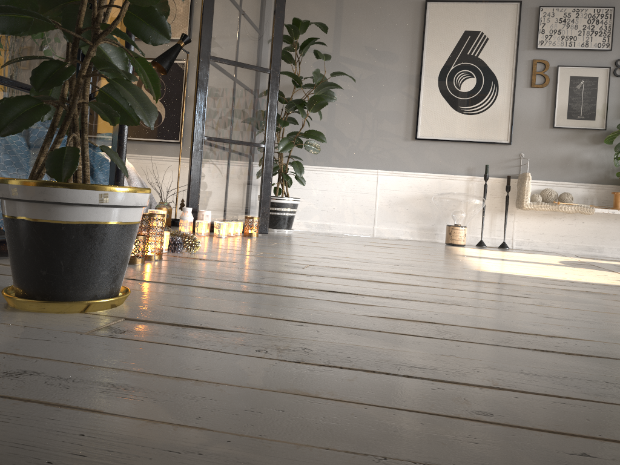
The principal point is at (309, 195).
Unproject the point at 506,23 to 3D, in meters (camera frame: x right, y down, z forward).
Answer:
(1.69, -1.48, 4.61)

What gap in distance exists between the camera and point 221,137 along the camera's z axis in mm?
3764

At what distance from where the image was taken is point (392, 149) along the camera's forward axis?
4.78 metres

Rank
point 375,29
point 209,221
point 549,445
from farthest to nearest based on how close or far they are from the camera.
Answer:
point 375,29 > point 209,221 > point 549,445

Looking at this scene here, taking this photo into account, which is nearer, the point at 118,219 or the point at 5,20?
the point at 118,219

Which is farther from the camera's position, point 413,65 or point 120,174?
point 413,65

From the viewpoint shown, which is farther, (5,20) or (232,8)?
(232,8)

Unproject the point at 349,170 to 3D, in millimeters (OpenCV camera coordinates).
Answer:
(358, -229, 4829)

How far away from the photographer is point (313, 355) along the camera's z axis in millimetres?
1022

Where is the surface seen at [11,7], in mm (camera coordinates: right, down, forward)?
(-618, -391, 1111)

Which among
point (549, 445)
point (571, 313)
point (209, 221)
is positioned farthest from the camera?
point (209, 221)

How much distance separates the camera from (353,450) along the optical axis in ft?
2.14

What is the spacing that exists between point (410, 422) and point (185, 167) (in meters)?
4.62

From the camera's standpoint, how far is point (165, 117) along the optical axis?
5154 millimetres

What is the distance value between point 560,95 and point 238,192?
2.83 meters

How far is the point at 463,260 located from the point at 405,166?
1681 millimetres

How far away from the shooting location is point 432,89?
15.5 ft

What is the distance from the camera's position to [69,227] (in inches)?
46.9

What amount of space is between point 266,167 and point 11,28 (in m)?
2.58

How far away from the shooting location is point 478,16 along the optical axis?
4653 mm

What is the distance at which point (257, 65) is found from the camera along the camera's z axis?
390 centimetres

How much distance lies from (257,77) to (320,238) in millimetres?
1290

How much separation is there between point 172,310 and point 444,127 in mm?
3803
